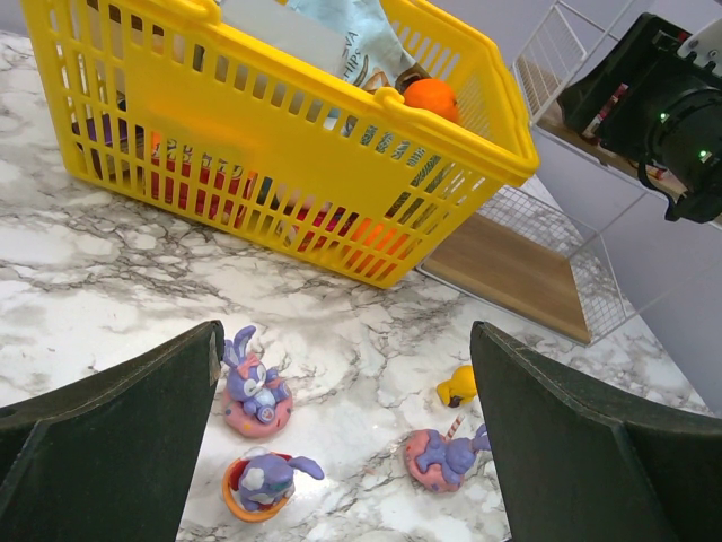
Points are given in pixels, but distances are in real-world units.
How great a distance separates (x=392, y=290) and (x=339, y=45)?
28.7 cm

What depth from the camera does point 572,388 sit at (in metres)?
0.087

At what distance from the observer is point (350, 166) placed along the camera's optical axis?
0.404 metres

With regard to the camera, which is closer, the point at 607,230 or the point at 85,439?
the point at 85,439

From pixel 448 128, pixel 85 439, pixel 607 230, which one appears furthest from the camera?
pixel 607 230

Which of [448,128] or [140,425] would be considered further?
[448,128]

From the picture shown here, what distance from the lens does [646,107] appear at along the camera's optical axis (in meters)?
0.360

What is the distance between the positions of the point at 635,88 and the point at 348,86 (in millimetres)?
238

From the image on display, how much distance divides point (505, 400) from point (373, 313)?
0.415 meters

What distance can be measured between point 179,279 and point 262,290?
0.084 metres

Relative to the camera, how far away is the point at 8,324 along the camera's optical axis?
0.353 meters

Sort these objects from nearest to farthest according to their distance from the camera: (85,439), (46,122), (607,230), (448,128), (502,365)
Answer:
(85,439) < (502,365) < (448,128) < (46,122) < (607,230)

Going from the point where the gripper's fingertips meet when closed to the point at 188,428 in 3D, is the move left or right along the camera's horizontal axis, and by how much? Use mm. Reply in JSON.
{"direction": "left", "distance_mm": 42}

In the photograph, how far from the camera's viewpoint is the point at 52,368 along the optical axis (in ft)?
1.138

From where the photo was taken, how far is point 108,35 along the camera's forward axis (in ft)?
1.092

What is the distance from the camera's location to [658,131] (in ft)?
1.122

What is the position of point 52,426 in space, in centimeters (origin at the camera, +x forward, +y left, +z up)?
(7.0, 5.0, -2.4)

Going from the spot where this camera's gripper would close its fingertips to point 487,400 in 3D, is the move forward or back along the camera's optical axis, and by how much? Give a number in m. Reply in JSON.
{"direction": "back", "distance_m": 0.019}

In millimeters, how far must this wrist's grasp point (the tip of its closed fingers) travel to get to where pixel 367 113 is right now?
248

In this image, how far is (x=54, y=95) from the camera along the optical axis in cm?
38.1

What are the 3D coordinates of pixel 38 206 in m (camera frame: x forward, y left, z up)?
(0.429, 0.319, 0.069)

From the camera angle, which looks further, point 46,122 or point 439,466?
point 46,122

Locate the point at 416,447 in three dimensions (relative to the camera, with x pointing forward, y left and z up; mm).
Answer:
(418, -50, -162)

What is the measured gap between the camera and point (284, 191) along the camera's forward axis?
444 millimetres

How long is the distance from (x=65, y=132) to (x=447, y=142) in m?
0.354

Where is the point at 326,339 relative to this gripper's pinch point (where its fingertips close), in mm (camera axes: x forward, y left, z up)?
(328, 34, -49)

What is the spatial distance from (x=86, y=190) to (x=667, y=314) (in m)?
0.924
